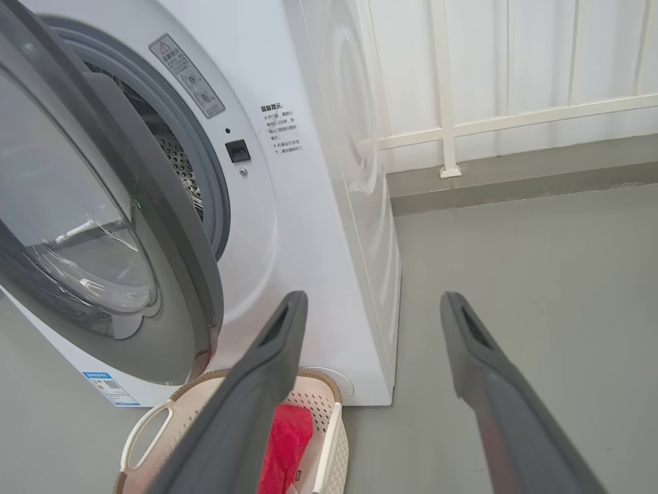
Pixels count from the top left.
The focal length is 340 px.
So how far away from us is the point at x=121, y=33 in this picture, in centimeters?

Approximately 32.8 cm

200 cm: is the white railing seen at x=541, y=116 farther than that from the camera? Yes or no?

No

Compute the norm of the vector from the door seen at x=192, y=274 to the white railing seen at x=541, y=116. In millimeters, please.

Approximately 1122 mm

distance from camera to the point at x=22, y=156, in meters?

Approximately 0.420 m

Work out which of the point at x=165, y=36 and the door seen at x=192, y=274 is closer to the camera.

The door seen at x=192, y=274

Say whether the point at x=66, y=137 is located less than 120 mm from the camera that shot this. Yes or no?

No

